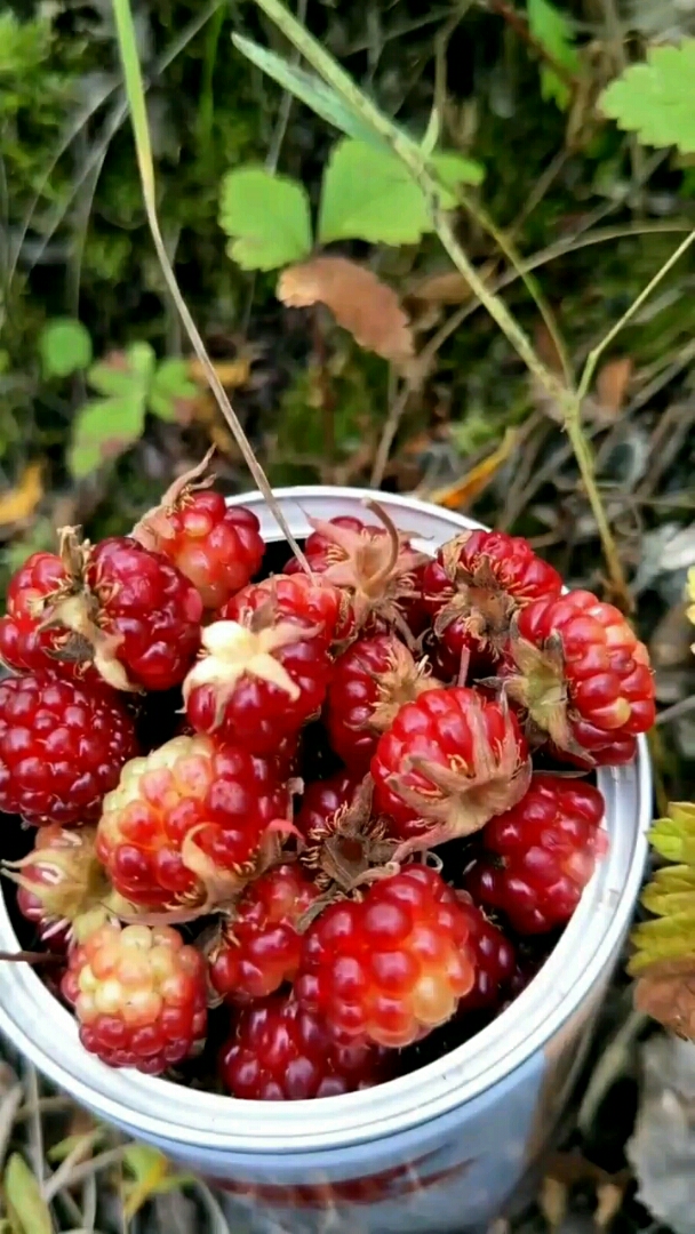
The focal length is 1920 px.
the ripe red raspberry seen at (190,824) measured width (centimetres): 1.8
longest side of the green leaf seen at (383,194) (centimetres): 2.5
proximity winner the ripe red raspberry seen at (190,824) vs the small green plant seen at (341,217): ripe red raspberry
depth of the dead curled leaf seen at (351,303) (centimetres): 30.0
